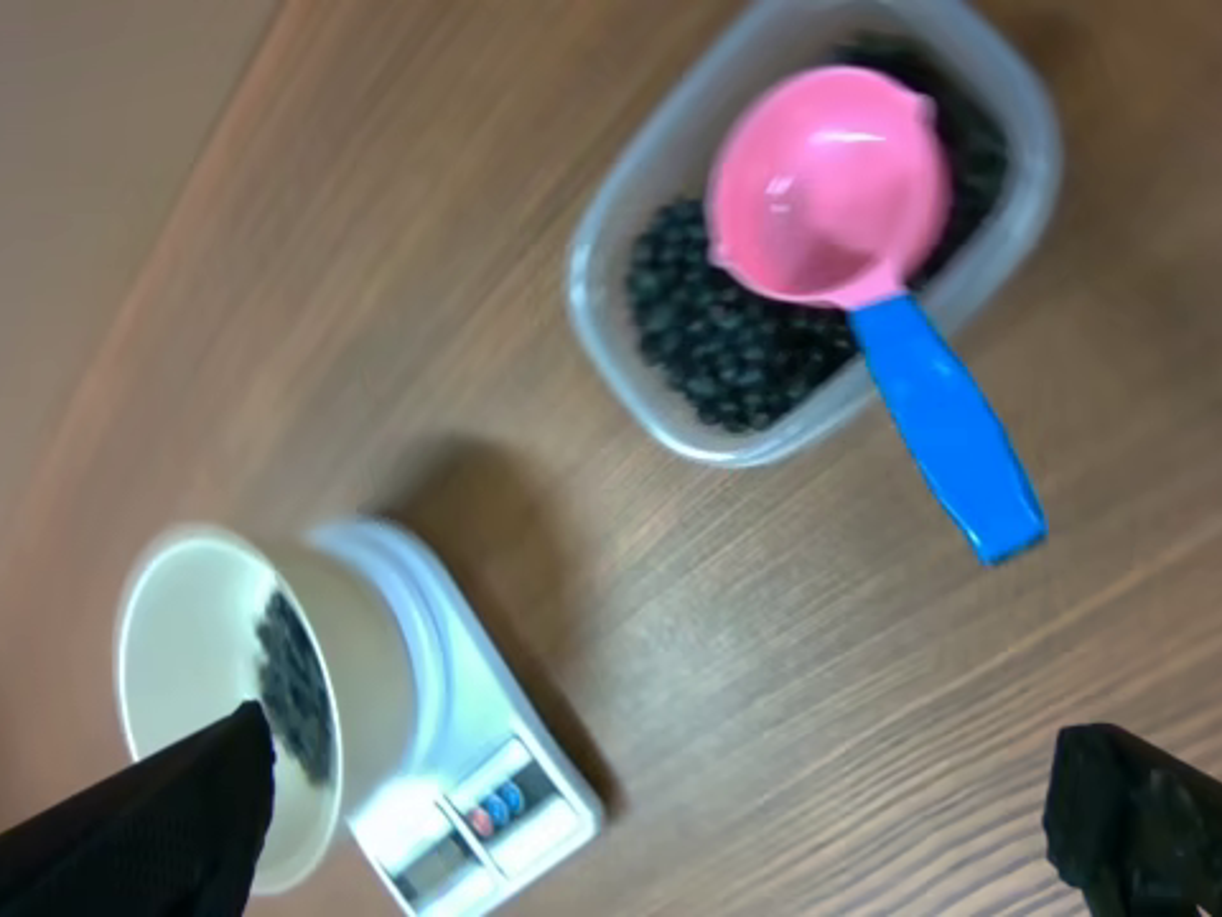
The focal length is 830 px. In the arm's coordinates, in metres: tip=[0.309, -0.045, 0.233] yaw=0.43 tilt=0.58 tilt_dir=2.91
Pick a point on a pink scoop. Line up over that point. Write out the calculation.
Pink scoop: at (826, 199)
Spot straight below the gripper: (974, 504)
Offset right in the picture ≈ -0.043 m
Offset up in the picture ≈ 0.105 m
Picture right, in the arm's axes = (cos(yaw), sin(yaw)) = (cos(0.43), sin(0.43)) = (0.909, 0.417)
Picture up, in the arm's axes = (-sin(yaw), cos(yaw)) = (-0.417, 0.909)
Move = offset right × picture right + offset up × picture up = -0.043 × (0.909, 0.417) + 0.105 × (-0.417, 0.909) = (-0.083, 0.078) m
New position = tip + move = (0.309, -0.045) + (-0.083, 0.078) = (0.226, 0.033) m
Length of the move = √((-0.083)² + 0.078²) = 0.114 m
Lined up already (within 0.02 m)? 0.114 ≥ 0.02, so no
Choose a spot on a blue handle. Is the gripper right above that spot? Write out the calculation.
Blue handle: at (955, 441)
Spot straight below the gripper: (974, 504)
Offset right in the picture ≈ 0.005 m (as if seen from straight overhead; perspective puts the point's pixel left of the landing spot)
Offset up in the picture ≈ 0.028 m
Picture right, in the arm's axes = (cos(yaw), sin(yaw)) = (cos(0.43), sin(0.43)) = (0.909, 0.417)
Picture up, in the arm's axes = (-sin(yaw), cos(yaw)) = (-0.417, 0.909)
Move = offset right × picture right + offset up × picture up = 0.005 × (0.909, 0.417) + 0.028 × (-0.417, 0.909) = (-0.007, 0.028) m
New position = tip + move = (0.309, -0.045) + (-0.007, 0.028) = (0.302, -0.017) m
Length of the move = √((-0.007)² + 0.028²) = 0.029 m
Lined up (within 0.02 m)? 0.029 ≥ 0.02, so no
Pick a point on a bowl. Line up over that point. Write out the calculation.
Bowl: at (210, 574)
Spot straight below the gripper: (974, 504)
Offset right in the picture ≈ -0.361 m
Offset up in the picture ≈ -0.053 m
Picture right, in the arm's axes = (cos(yaw), sin(yaw)) = (cos(0.43), sin(0.43)) = (0.909, 0.417)
Picture up, in the arm's axes = (-sin(yaw), cos(yaw)) = (-0.417, 0.909)
Move = offset right × picture right + offset up × picture up = -0.361 × (0.909, 0.417) + (-0.053) × (-0.417, 0.909) = (-0.306, -0.199) m
New position = tip + move = (0.309, -0.045) + (-0.306, -0.199) = (0.003, -0.244) m
Length of the move = √((-0.306)² + (-0.199)²) = 0.365 m
Lined up already (within 0.02 m)? 0.365 ≥ 0.02, so no
